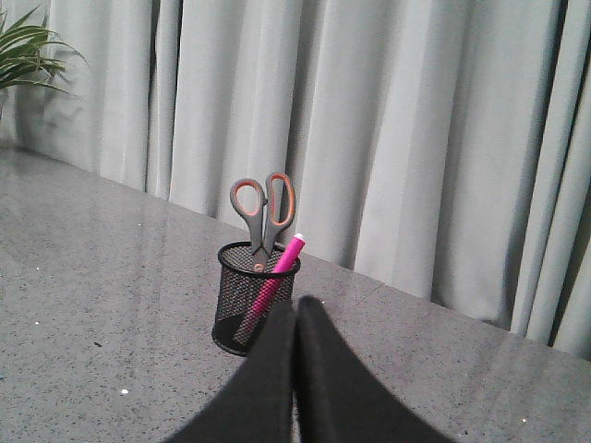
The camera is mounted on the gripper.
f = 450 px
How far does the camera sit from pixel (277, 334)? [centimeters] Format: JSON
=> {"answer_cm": 9.3}
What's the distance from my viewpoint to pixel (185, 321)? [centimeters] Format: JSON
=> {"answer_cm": 51.8}
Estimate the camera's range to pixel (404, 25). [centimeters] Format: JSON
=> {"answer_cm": 64.7}
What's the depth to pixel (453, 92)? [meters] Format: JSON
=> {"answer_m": 0.644}
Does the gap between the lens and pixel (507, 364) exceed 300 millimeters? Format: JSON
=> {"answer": true}
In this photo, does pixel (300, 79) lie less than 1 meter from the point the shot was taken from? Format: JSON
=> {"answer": true}
